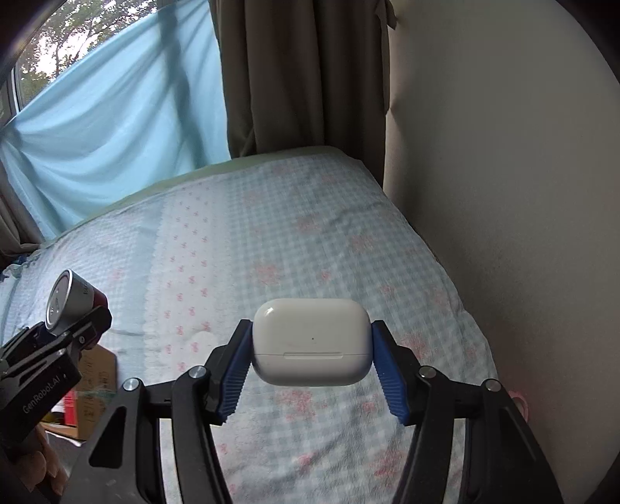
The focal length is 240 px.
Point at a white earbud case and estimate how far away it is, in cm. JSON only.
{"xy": [311, 341], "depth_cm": 9.5}
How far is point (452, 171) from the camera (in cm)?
40.5
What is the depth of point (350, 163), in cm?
54.4
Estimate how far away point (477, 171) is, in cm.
33.7
